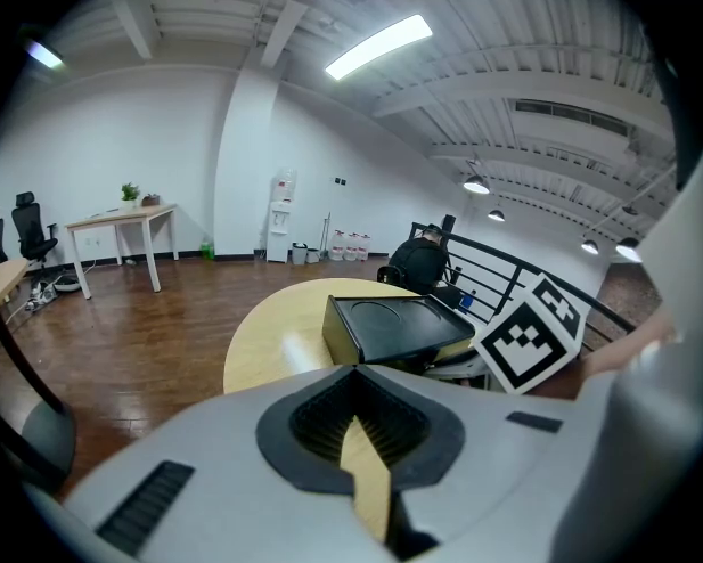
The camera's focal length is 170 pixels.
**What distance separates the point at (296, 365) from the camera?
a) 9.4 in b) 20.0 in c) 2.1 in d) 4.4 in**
a) 9.4 in

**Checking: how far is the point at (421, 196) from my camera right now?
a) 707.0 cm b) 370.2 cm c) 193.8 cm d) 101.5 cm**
b) 370.2 cm

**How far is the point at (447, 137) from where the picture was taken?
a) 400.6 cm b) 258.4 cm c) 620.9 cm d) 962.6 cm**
b) 258.4 cm

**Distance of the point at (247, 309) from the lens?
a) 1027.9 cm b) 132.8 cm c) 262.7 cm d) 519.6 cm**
b) 132.8 cm

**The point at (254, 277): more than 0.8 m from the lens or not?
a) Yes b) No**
a) Yes

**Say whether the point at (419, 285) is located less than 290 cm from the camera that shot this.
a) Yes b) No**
a) Yes

